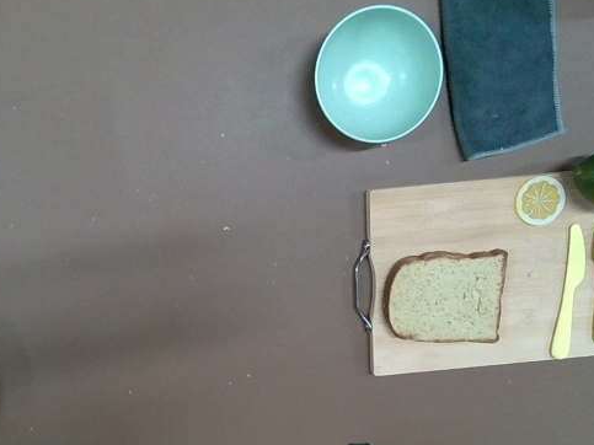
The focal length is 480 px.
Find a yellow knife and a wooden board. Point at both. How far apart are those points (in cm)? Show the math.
Yellow knife: pixel (574, 271), depth ≈ 58.3 cm
Wooden board: pixel (463, 216), depth ≈ 56.8 cm
Offset across the image ≈ 16.1 cm
Depth offset = 58.3 - 56.8 = 1.5 cm
Total distance = sqrt(offset across the image^2 + depth offset^2) = sqrt(16.1^2 + 1.5^2) = 16.2 cm
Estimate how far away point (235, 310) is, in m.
0.595
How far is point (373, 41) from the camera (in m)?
0.505
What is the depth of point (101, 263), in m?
0.577
